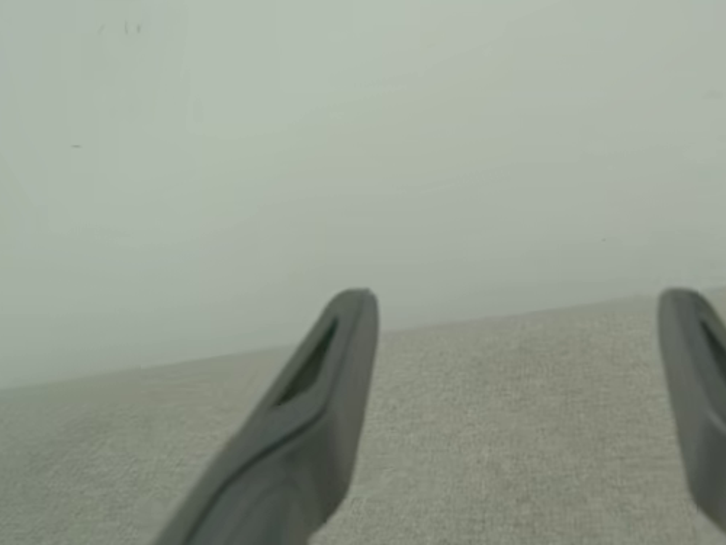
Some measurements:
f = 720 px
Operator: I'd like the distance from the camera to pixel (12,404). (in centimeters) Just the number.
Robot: 61.5
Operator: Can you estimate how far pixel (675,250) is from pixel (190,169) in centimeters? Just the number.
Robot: 47.5
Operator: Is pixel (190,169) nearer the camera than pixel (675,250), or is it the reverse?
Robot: pixel (675,250)
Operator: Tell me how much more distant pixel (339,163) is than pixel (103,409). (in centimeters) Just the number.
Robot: 13.6
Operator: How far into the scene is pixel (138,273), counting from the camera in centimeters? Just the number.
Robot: 79.8
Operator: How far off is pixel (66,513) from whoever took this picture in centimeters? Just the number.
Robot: 42.2
